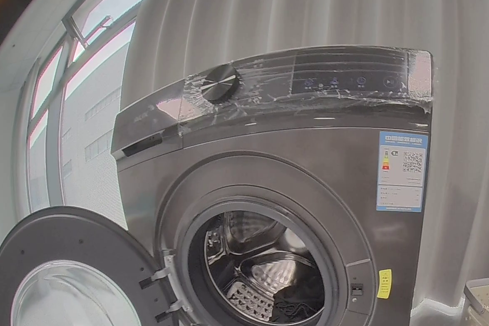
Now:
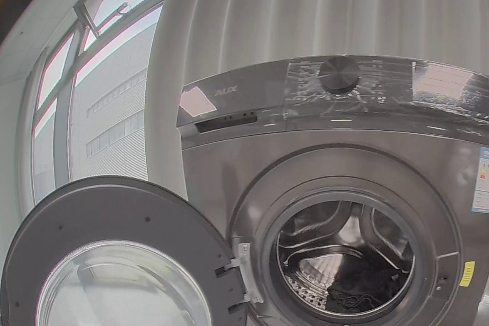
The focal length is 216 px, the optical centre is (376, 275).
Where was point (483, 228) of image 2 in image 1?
[398, 230]
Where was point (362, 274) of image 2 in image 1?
[309, 280]
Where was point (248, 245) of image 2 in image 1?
[171, 257]
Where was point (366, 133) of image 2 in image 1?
[249, 138]
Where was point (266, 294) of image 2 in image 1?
[194, 303]
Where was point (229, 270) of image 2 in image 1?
[154, 282]
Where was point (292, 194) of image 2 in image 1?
[197, 207]
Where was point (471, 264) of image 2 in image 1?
[387, 273]
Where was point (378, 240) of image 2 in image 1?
hidden
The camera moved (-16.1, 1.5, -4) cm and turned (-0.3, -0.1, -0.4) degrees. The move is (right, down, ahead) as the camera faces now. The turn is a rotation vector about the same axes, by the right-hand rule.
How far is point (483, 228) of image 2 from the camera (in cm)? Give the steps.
Match in image 1: (398, 230)
Lens distortion: too large to triangulate
Depth ≈ 36.1 cm
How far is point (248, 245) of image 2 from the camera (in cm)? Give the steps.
Match in image 1: (171, 257)
Lens distortion: too large to triangulate
Depth ≈ 36.5 cm
